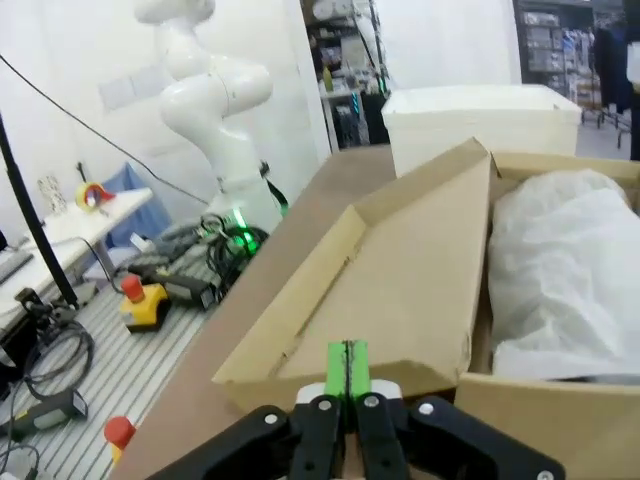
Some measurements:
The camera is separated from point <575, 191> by 30.3 cm.
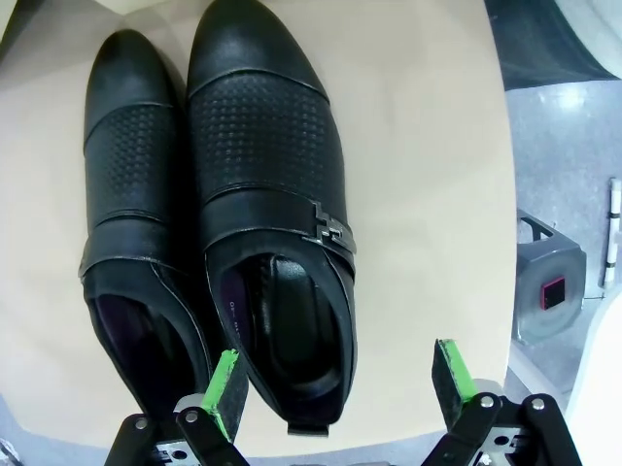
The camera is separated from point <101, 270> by 15.3 cm.
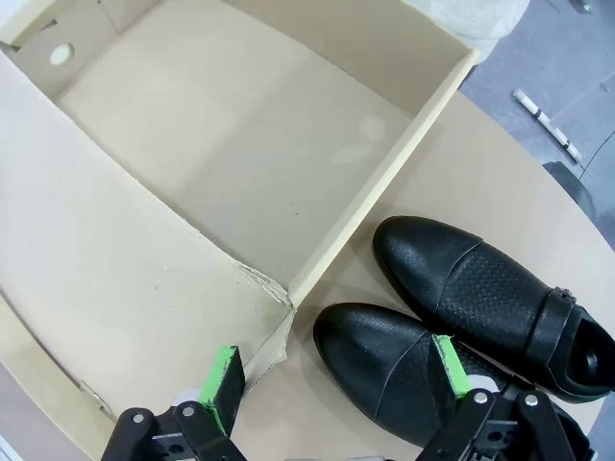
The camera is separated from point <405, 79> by 26.9 cm.
